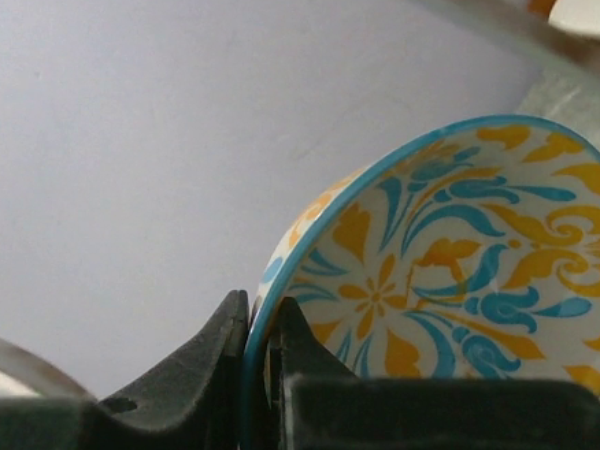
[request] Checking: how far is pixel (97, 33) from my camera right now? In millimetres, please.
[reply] 499 mm.
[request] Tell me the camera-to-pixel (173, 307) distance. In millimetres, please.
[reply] 652 mm.
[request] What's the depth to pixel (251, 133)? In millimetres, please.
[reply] 538 mm.
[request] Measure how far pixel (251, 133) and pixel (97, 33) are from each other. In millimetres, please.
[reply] 169 mm.
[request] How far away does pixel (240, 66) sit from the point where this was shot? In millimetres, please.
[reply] 506 mm.
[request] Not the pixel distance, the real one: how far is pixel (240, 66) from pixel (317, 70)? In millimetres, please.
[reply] 72 mm.
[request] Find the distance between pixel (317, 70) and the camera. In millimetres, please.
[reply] 504 mm.
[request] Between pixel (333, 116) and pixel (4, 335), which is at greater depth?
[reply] Pixel (4, 335).
